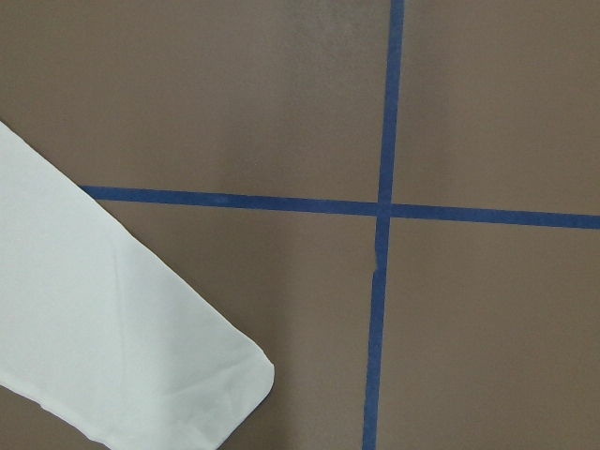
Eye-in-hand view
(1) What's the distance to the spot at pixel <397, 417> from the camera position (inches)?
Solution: Roughly 12 inches
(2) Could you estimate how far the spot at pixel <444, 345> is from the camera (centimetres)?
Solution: Roughly 32 centimetres
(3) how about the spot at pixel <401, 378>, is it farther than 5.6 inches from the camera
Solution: Yes
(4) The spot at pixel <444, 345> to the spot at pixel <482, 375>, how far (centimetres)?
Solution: Roughly 3 centimetres
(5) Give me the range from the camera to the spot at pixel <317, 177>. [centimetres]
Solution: Roughly 32 centimetres
